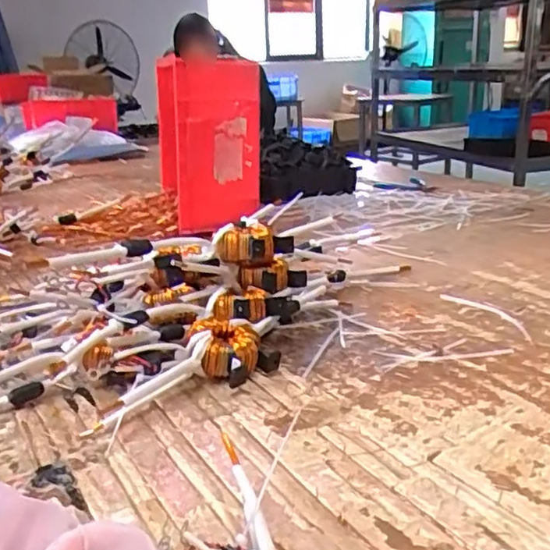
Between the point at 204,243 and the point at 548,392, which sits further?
the point at 204,243

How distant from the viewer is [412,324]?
2.275 feet

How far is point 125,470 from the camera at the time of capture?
0.470 m

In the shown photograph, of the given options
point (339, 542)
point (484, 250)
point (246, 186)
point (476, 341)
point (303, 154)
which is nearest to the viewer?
point (339, 542)

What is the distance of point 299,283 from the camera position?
0.730 meters

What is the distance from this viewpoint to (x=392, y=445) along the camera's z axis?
19.29 inches

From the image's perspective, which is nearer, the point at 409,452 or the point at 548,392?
the point at 409,452

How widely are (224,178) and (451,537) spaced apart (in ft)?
2.603

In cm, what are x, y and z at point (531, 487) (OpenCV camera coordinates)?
(18.2, 15.0, 43.5)

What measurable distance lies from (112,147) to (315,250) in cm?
145.4

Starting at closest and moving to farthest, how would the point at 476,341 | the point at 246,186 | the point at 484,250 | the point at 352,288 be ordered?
the point at 476,341
the point at 352,288
the point at 484,250
the point at 246,186

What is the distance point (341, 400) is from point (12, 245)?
2.421ft

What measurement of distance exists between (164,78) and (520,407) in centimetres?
95.9

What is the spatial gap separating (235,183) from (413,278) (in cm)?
39.7

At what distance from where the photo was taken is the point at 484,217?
1094 millimetres

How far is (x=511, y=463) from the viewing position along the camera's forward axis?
459 mm

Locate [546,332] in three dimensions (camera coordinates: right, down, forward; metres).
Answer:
(0.290, 0.062, 0.658)

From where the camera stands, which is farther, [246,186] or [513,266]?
[246,186]

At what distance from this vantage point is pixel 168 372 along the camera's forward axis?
548mm

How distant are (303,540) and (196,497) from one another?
0.281 ft

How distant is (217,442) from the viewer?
49.6cm

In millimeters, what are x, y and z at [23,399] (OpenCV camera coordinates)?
(-224, 111, 551)

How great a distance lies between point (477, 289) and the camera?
2.552 ft
